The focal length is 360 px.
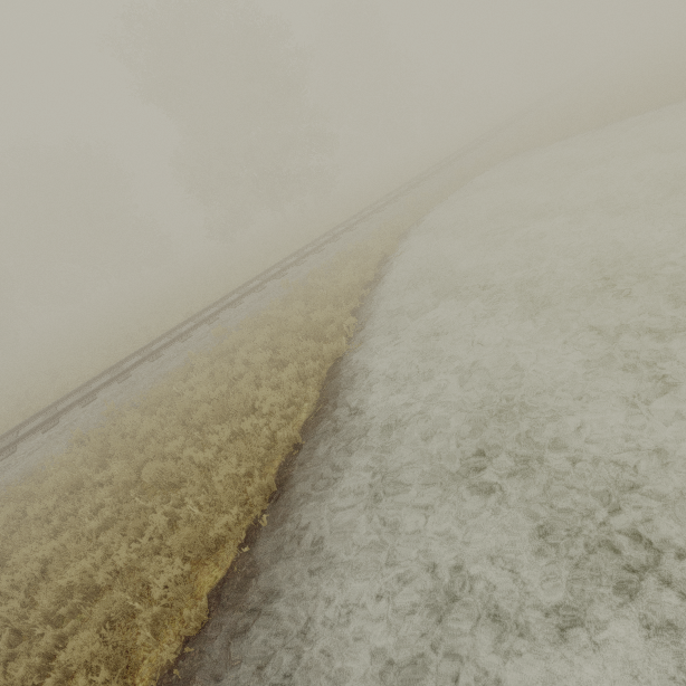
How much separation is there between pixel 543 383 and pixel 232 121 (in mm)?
34291

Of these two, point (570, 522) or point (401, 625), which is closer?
point (401, 625)

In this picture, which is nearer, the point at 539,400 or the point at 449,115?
the point at 539,400

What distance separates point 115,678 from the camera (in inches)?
159

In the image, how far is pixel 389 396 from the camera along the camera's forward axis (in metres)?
7.21

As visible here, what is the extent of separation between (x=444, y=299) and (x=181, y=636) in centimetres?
878

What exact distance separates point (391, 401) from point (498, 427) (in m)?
2.05

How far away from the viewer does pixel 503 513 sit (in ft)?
14.8

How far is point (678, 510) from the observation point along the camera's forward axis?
12.9 feet

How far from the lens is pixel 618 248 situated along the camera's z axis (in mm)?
8972

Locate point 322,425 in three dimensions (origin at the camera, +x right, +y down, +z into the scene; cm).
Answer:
(-41, 164, 708)

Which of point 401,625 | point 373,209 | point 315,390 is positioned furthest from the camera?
point 373,209

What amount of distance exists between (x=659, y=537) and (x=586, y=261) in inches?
282

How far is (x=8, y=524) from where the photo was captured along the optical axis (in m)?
7.67

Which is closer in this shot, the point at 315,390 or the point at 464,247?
the point at 315,390

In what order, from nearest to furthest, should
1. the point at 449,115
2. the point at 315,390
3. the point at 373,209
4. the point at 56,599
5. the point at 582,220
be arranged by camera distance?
1. the point at 56,599
2. the point at 315,390
3. the point at 582,220
4. the point at 373,209
5. the point at 449,115

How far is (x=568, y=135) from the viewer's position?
20.2 meters

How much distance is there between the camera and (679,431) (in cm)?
464

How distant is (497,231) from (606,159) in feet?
22.4

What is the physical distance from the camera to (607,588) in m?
3.57
